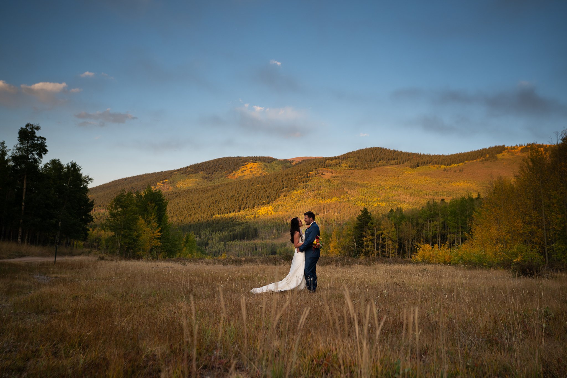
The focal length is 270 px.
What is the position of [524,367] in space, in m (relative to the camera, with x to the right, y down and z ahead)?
(2.55, 1.89, 2.90)

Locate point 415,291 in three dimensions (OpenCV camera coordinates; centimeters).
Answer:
(389, 302, 804)

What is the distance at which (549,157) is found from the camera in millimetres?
22516

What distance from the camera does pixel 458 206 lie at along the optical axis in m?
65.9

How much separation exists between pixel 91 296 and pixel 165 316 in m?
3.52

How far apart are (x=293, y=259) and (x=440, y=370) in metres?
6.46

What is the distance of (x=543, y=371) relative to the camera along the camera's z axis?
292cm

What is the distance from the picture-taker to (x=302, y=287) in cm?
830

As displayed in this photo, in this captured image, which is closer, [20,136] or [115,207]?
[20,136]

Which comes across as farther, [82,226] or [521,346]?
[82,226]

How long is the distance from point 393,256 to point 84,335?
71827 millimetres

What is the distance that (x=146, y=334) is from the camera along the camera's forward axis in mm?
3713

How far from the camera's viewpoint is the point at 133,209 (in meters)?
36.0

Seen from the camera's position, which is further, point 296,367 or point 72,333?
point 72,333

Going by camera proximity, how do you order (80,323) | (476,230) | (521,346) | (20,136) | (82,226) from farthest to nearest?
(82,226) > (476,230) > (20,136) > (80,323) > (521,346)

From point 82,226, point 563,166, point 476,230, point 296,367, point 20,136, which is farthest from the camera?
point 82,226

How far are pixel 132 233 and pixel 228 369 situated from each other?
37.9 metres

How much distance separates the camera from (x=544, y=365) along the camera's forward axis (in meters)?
3.09

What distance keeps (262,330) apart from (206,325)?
221 cm

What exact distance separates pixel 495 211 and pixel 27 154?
49.5 meters

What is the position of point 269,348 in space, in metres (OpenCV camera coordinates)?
(-0.13, 1.50, 2.56)

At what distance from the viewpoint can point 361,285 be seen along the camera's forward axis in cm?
880

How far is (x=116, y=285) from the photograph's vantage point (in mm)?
9141
